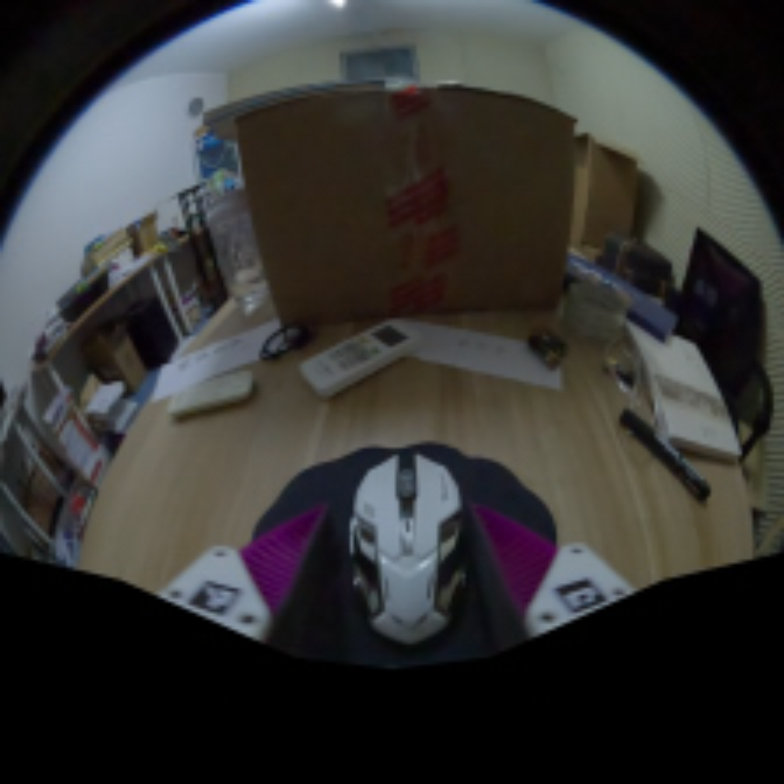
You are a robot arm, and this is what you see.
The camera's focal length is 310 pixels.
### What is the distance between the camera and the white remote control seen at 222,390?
Somewhere near 30.8 cm.

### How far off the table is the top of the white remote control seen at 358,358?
It reaches 2.0 cm.

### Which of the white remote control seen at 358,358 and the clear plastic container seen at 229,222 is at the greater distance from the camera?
Farther: the clear plastic container

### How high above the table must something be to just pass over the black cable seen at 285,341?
Its top is 1.6 cm up.

